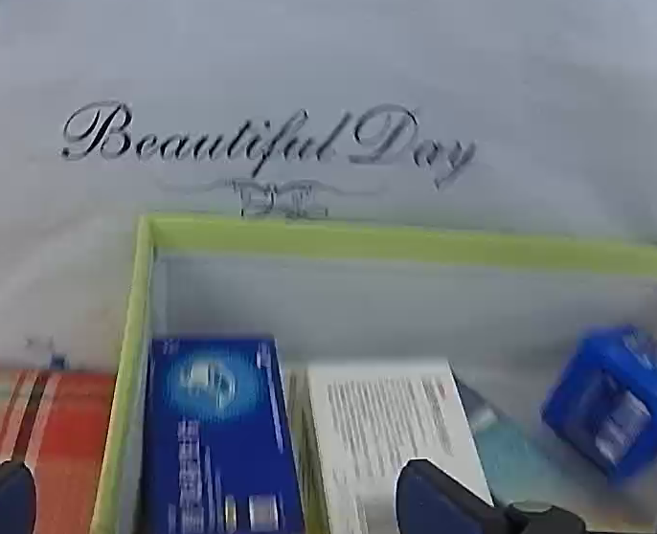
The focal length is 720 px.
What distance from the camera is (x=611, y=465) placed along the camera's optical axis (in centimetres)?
30.4

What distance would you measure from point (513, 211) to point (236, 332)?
14.3cm

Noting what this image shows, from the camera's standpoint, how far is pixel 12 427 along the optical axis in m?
0.306

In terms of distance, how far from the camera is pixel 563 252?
1.083 feet

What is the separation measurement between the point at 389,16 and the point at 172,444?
18.6cm

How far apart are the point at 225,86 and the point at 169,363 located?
120 mm

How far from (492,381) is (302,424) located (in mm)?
108

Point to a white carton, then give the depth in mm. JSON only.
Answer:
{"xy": [381, 435], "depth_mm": 283}

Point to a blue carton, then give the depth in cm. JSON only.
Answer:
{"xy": [220, 440], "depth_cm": 27.2}

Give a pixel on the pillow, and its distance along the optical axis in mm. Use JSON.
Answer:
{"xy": [225, 53], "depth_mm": 262}

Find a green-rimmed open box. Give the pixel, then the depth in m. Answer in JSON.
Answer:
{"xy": [415, 239], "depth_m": 0.318}

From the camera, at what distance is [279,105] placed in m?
0.278

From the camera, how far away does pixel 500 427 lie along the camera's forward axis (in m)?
0.320

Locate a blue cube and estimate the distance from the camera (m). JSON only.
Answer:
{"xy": [621, 402], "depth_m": 0.303}

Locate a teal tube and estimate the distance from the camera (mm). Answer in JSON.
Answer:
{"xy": [506, 440], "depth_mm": 315}

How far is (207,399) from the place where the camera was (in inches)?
11.36

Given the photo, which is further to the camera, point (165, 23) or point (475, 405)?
point (475, 405)

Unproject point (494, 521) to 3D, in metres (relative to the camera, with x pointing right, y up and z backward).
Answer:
(0.027, -0.039, -0.106)

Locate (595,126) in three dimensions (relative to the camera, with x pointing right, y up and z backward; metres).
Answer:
(0.121, 0.063, -0.301)

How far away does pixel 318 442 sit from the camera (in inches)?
10.93

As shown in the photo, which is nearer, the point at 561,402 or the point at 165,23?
the point at 165,23

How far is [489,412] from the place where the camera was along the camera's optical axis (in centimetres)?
32.4

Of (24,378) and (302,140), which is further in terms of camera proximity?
(24,378)
